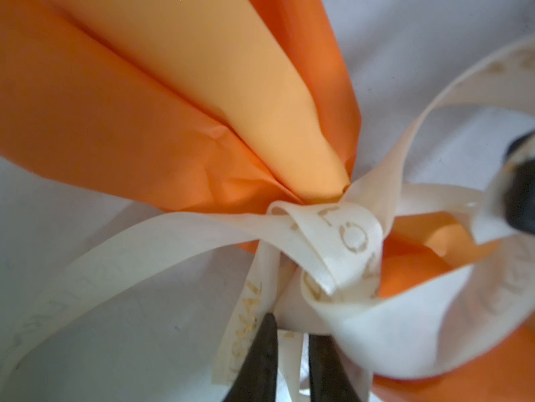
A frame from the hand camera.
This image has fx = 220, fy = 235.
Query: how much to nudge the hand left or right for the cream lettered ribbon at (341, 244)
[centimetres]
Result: 1.7 cm to the right
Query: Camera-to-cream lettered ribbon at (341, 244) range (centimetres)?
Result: 7.5 cm
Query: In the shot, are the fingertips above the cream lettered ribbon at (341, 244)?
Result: no
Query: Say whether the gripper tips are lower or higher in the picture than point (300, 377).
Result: higher
